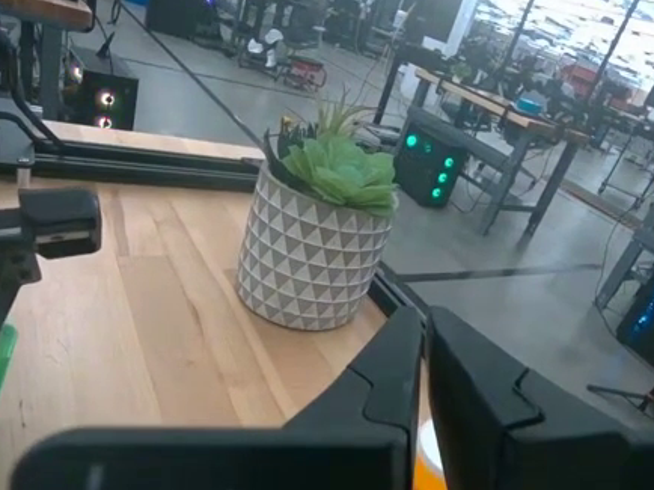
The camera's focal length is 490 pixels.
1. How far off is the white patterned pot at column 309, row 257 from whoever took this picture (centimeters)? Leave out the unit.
41.5
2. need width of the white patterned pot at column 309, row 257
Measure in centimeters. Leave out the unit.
12.1
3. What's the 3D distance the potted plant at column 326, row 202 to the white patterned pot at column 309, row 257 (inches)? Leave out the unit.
1.9
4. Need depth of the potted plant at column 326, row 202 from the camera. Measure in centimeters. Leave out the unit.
40.0
